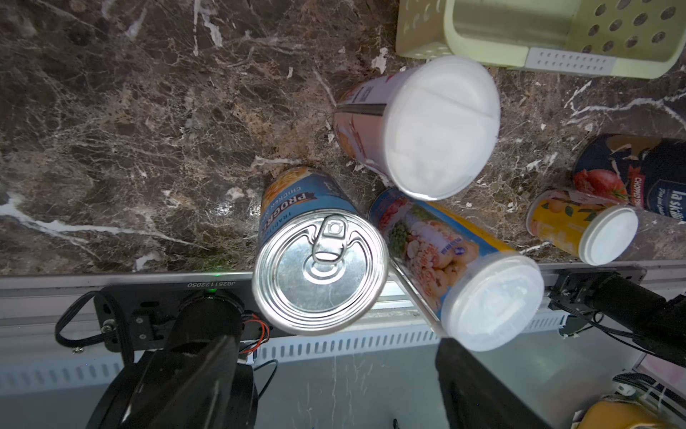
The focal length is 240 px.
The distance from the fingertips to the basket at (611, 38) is 0.353 m.
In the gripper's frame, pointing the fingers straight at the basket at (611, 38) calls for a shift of 0.258 m right and 0.124 m up.
